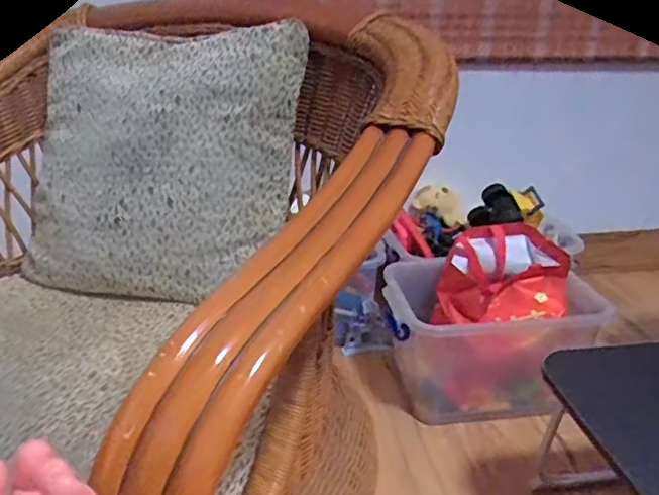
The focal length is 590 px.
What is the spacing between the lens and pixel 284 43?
81.4 cm

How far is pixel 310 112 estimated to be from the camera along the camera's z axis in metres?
0.858

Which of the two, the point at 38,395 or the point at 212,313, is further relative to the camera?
the point at 38,395

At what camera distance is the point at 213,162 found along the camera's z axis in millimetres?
787

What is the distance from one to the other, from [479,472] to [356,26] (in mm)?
849

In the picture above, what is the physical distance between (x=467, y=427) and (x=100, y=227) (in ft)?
2.737

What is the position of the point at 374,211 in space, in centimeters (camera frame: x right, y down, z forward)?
(4.1, -3.3, 53.5)

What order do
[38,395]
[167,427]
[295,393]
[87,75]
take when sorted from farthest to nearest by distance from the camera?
[87,75] → [38,395] → [295,393] → [167,427]

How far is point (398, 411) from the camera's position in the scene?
1.270 m

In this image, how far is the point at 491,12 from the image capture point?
1580 millimetres

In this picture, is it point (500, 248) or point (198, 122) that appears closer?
point (198, 122)

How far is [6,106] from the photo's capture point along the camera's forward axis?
0.945m

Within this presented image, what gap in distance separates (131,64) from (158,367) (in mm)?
632

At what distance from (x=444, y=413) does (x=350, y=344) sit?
357 millimetres

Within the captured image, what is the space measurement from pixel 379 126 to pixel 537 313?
0.858m

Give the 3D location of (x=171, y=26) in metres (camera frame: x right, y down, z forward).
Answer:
(-0.255, -0.355, 0.944)

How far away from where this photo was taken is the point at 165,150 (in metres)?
0.797

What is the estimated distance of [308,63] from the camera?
840 millimetres

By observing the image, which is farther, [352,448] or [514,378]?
[514,378]

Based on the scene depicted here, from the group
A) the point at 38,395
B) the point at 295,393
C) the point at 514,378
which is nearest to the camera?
the point at 295,393

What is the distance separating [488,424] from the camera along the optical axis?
1234 millimetres

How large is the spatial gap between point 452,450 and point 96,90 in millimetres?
923

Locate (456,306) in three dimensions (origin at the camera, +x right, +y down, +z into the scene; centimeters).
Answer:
(28.6, 13.3, 131.6)
